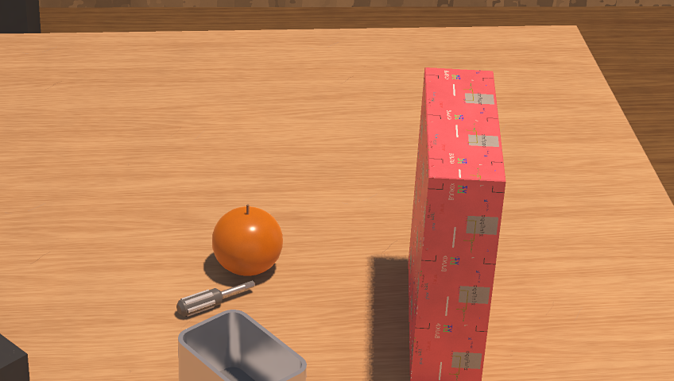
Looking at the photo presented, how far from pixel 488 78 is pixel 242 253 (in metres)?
0.27

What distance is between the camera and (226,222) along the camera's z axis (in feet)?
4.59

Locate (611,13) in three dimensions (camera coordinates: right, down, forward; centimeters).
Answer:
(71.6, -46.1, 400.6)

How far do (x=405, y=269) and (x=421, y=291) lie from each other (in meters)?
0.20

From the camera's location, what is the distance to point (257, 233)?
1.39m

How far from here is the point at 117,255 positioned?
1.45 m

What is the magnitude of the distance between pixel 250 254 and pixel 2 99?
437 mm

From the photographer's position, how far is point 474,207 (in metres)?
1.20

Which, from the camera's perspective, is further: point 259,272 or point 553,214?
point 553,214

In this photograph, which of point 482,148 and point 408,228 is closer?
point 482,148

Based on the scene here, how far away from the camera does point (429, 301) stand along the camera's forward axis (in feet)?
4.12

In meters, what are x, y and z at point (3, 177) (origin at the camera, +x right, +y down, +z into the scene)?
(-0.336, -0.013, 1.549)

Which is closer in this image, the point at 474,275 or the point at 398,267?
the point at 474,275

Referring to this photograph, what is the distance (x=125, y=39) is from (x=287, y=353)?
26.81 inches

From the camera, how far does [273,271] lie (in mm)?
1435

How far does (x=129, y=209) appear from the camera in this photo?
1.51 metres

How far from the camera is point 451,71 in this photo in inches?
52.55
